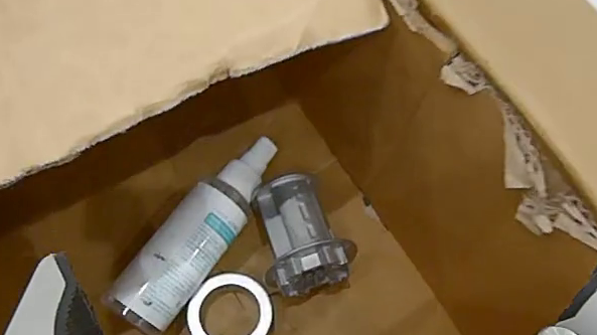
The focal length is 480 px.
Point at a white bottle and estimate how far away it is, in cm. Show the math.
Pixel: (208, 218)
Edge pixels: (127, 320), (273, 143)
Span in the image = √((273 - 127)² + (320 - 143)²) = 229 px
Physical span ≈ 13.6 cm
Depth = focal length × physical span / span in the image = 480 × 13.6 / 229 = 28.5 cm
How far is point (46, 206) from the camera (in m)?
0.30
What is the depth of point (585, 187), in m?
0.18
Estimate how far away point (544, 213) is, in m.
0.20
